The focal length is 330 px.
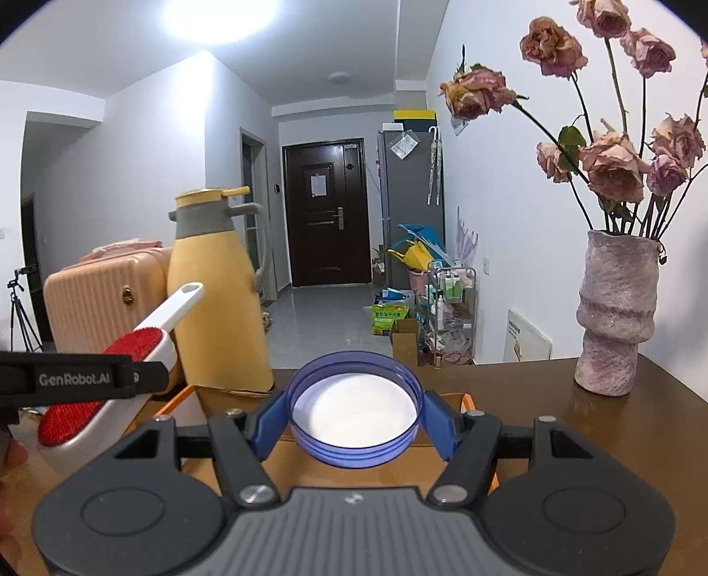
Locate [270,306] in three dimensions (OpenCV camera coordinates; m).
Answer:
(-1.058, -0.166, 4.031)

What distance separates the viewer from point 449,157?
2.344m

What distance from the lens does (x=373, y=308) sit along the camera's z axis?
2.830 metres

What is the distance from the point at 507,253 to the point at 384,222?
1.685m

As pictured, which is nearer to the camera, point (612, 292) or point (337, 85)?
point (612, 292)

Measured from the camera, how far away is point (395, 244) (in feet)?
9.351

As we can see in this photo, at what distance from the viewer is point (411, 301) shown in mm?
2734

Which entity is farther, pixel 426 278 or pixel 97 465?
pixel 426 278

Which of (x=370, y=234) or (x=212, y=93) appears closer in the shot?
(x=212, y=93)

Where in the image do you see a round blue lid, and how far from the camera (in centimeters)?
(354,410), 14.4 centimeters

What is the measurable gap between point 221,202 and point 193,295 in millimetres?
195

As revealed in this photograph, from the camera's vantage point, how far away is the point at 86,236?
8.404 ft

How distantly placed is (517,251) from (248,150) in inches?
136.92

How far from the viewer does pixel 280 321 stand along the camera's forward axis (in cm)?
350.4

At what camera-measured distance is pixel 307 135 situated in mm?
4182

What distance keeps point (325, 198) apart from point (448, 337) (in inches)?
125.16

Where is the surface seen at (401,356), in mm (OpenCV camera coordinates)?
(297, 232, 2121)

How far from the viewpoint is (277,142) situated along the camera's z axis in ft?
13.752
